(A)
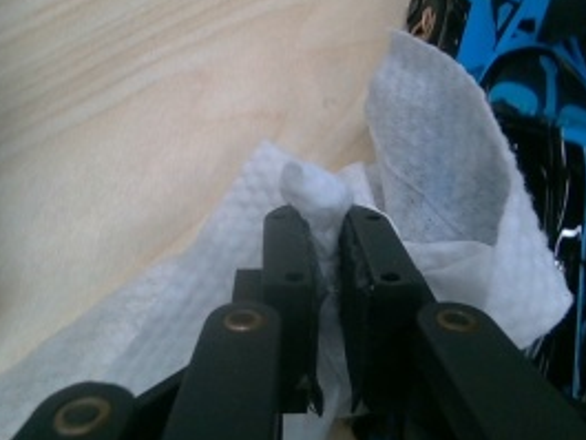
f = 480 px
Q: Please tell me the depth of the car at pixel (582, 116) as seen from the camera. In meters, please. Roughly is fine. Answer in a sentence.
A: The car at pixel (582, 116) appears at a camera distance of 0.13 m.
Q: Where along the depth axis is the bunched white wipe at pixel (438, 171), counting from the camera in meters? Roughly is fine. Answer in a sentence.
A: By my estimate, the bunched white wipe at pixel (438, 171) is 0.10 m from the camera.
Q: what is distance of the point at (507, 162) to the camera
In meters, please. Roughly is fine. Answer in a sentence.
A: Along the camera's viewing axis, the point at (507, 162) is 0.09 m out.
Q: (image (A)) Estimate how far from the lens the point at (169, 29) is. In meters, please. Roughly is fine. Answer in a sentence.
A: By my estimate, the point at (169, 29) is 0.13 m from the camera.
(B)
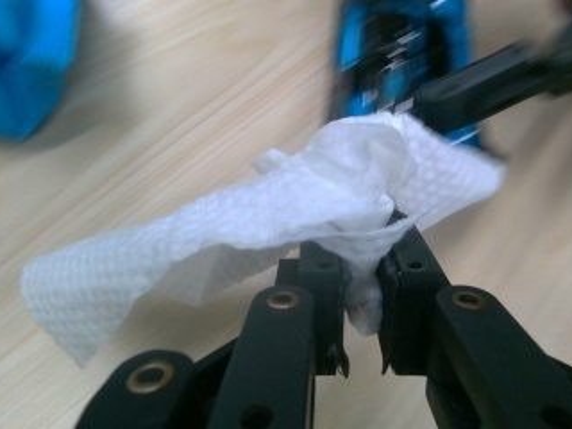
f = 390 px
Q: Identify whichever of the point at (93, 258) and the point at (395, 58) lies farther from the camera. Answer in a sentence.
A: Of the point at (93, 258) and the point at (395, 58), the one with the larger depth is the point at (395, 58).
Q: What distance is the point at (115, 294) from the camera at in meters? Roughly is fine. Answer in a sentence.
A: The picture puts the point at (115, 294) at a depth of 0.09 m.
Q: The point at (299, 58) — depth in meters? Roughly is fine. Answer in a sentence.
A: The distance from the camera to the point at (299, 58) is 0.20 m.
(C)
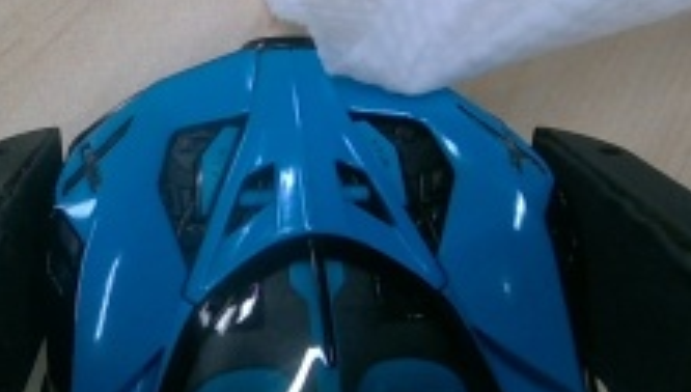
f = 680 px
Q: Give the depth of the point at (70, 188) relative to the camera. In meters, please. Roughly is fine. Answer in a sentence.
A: Looking through the camera, the point at (70, 188) is about 0.07 m away.
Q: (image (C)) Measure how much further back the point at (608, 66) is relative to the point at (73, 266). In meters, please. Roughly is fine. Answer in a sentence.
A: Behind the point at (73, 266), at a greater camera distance, sits the point at (608, 66), by 0.06 m.
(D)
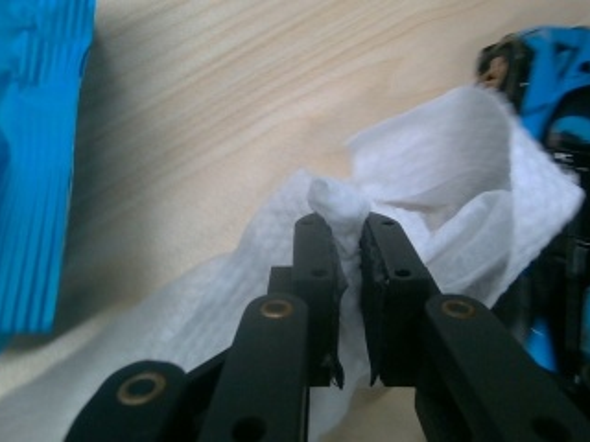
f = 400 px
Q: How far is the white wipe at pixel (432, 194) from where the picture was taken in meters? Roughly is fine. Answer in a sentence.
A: In camera coordinates, the white wipe at pixel (432, 194) has a depth of 0.10 m.
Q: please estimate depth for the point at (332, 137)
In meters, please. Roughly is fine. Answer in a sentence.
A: Along the camera's viewing axis, the point at (332, 137) is 0.13 m out.
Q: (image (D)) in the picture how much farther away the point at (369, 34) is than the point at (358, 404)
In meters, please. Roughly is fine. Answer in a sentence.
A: Seen from the camera, the point at (369, 34) lies further off than the point at (358, 404) by about 0.03 m.
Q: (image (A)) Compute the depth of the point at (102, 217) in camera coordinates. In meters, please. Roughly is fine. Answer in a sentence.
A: The z-distance from the camera to the point at (102, 217) is 0.11 m.
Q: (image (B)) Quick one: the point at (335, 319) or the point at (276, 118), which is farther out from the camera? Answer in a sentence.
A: Between the point at (276, 118) and the point at (335, 319), the greater distance from the camera belongs to the point at (276, 118).
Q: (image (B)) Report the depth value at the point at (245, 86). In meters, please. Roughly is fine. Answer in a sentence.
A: By my estimate, the point at (245, 86) is 0.19 m from the camera.
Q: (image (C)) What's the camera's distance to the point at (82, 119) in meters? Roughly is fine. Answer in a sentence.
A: The depth of the point at (82, 119) is 0.10 m.
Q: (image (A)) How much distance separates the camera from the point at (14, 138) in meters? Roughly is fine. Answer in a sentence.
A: Looking through the camera, the point at (14, 138) is about 0.11 m away.
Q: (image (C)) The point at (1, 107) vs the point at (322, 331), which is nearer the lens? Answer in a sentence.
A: Looking at the point at (1, 107) and the point at (322, 331), the camera sits closer to the point at (322, 331).
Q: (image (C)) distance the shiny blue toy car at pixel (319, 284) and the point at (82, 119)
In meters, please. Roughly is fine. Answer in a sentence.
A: The distance from the shiny blue toy car at pixel (319, 284) to the point at (82, 119) is 0.06 m.
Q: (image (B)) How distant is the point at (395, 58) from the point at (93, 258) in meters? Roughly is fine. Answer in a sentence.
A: Between the point at (93, 258) and the point at (395, 58), the distance is 0.14 m.
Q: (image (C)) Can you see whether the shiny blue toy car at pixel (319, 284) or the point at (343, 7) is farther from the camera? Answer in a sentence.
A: As for the shiny blue toy car at pixel (319, 284) and the point at (343, 7), the farther away is the point at (343, 7).
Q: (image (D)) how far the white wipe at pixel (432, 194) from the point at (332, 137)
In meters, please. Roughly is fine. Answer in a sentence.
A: The distance from the white wipe at pixel (432, 194) to the point at (332, 137) is 0.04 m.
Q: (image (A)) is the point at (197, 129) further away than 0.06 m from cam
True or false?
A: true
